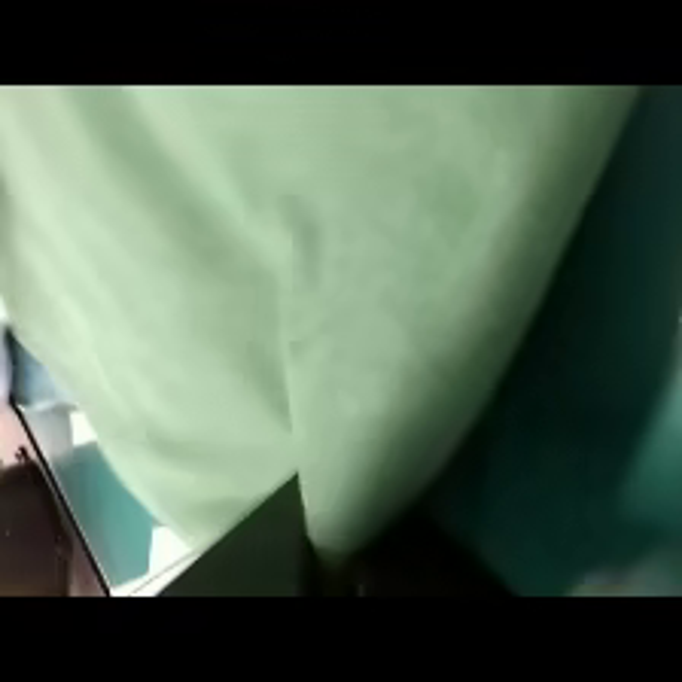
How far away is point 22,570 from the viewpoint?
20.74 inches

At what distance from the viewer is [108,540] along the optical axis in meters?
0.471

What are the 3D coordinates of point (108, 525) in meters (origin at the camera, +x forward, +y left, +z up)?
(0.462, 0.125, -0.097)

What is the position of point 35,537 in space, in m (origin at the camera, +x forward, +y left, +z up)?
(0.535, 0.200, -0.121)

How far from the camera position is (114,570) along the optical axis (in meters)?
0.473

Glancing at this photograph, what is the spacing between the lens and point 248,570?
11.1cm

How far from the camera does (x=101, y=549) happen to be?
489mm

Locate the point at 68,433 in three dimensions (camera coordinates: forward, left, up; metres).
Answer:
(0.492, 0.161, -0.039)

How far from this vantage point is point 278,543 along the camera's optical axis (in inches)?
4.80

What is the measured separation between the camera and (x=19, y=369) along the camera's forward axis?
515 mm

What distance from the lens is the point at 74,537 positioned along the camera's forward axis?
53.1 centimetres

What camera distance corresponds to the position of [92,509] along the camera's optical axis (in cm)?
48.5
